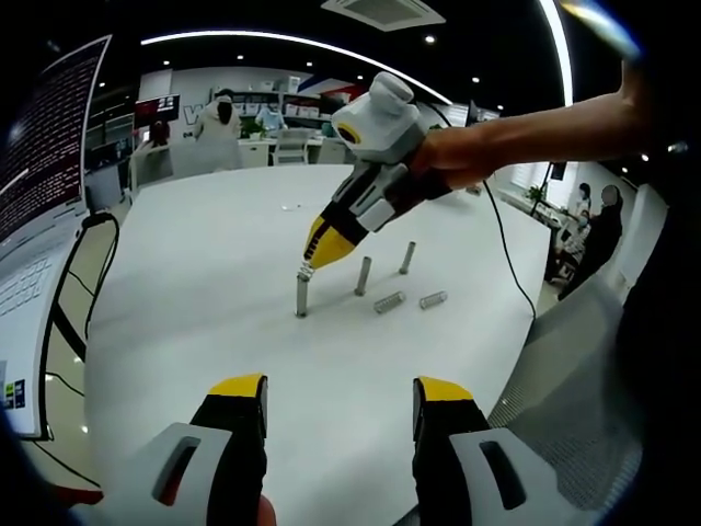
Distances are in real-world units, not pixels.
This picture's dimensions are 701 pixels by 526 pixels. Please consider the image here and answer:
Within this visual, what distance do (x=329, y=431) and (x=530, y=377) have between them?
297mm

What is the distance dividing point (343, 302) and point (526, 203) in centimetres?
364.0

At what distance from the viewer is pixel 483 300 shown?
36.2cm

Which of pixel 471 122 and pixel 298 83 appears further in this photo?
pixel 298 83

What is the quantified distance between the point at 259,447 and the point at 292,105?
6.151 meters

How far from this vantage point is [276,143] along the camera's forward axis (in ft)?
8.437

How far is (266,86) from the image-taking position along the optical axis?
3.953m

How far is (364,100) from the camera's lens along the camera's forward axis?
0.160m

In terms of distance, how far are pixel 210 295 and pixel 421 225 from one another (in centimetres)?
54.6

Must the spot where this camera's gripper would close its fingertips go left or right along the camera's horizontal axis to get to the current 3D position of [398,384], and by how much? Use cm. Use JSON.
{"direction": "right", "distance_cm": 5.2}

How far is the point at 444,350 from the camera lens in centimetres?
26.4

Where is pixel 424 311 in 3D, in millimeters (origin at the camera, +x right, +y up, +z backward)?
(114, -56, -320)

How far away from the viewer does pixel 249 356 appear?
0.717 feet

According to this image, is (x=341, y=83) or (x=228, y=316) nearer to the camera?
(x=228, y=316)

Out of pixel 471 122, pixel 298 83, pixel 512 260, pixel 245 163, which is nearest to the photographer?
pixel 512 260

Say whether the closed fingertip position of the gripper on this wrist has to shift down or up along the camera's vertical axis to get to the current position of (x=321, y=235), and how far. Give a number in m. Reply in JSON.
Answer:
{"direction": "up", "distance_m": 0.099}

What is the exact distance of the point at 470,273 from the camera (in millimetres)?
435

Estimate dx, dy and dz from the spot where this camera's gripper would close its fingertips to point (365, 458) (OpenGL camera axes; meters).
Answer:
(0.013, -0.099, -0.035)

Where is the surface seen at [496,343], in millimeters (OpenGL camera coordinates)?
(224, -104, -280)

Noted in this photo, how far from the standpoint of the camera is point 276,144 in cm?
258.0

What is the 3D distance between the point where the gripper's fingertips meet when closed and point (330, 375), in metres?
0.115

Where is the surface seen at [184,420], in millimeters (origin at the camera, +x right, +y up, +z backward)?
(-147, -134, -141)

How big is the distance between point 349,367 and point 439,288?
0.225 meters

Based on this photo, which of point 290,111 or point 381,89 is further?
point 290,111

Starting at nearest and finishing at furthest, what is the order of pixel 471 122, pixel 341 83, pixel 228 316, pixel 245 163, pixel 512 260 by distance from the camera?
1. pixel 228 316
2. pixel 512 260
3. pixel 471 122
4. pixel 245 163
5. pixel 341 83

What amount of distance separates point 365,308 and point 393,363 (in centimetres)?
9.0

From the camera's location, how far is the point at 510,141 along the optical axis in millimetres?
161
